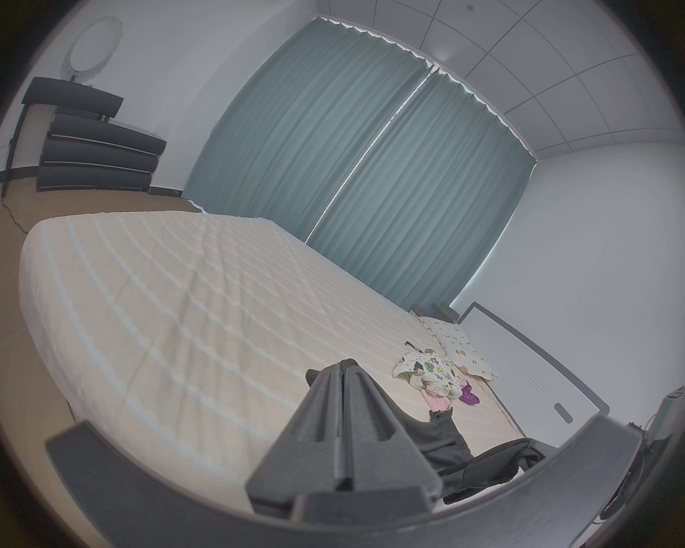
- The spot at pixel <355, 115>: how much farther than the spot at pixel <504, 330>?
- 1.1 feet
- how much further is the spot at pixel <429, 121> than the spot at pixel <401, 345> from the cam
- 2.0 feet
- Where along the depth axis is the spot at pixel <444, 319>, counting from the camera?
- 5.6 feet
